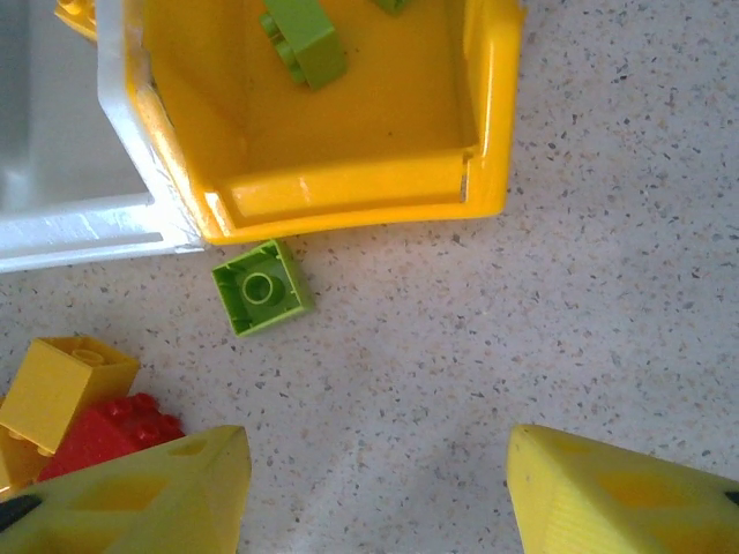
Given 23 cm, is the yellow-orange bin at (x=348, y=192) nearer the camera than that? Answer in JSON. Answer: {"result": true}
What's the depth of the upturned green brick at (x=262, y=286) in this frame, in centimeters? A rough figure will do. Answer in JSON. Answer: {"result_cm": 19}
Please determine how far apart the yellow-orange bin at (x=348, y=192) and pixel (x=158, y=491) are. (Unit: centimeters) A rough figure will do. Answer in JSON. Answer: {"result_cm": 12}
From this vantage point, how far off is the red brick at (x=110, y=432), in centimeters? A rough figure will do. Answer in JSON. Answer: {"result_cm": 18}
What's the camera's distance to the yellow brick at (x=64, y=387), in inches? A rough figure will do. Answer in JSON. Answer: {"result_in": 7}
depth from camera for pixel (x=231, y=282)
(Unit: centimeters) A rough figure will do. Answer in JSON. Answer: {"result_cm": 19}
